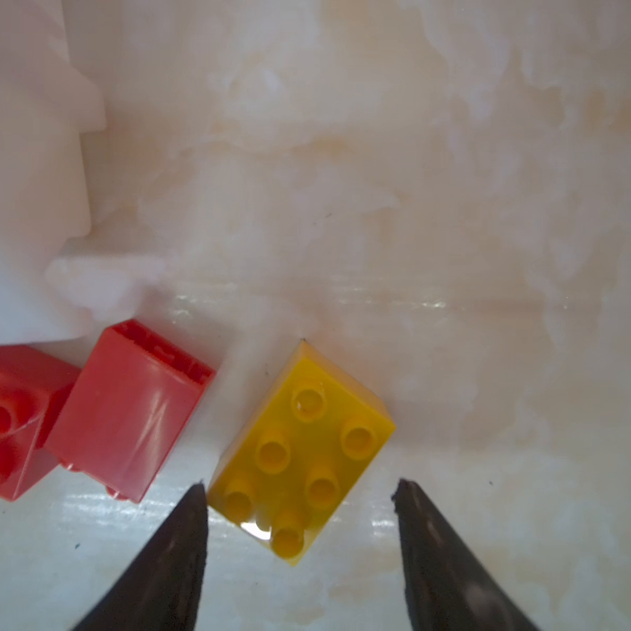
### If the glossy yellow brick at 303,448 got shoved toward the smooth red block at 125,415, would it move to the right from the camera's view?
no

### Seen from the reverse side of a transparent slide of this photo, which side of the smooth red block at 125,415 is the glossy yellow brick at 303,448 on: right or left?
left

